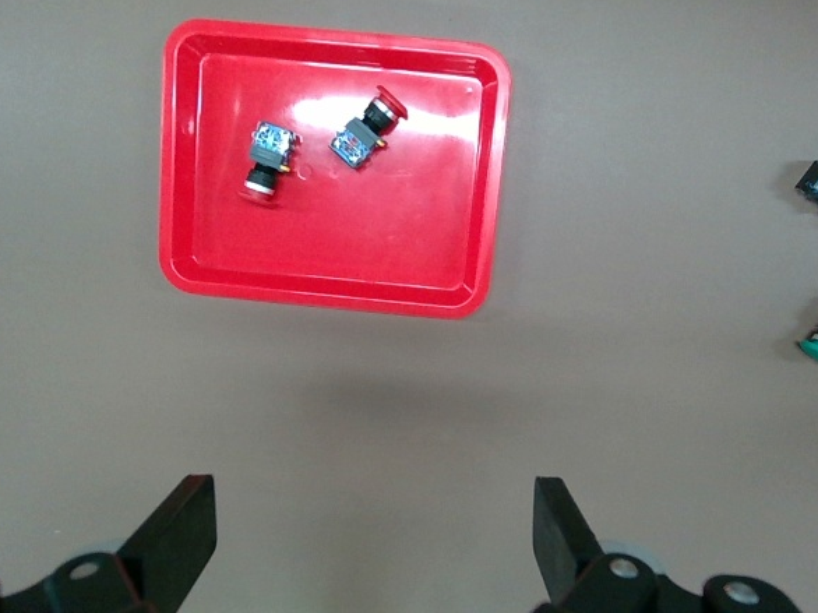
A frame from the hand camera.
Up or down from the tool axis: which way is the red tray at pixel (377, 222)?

up

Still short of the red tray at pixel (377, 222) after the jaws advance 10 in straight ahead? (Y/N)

Y

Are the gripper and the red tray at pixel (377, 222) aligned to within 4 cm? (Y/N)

N

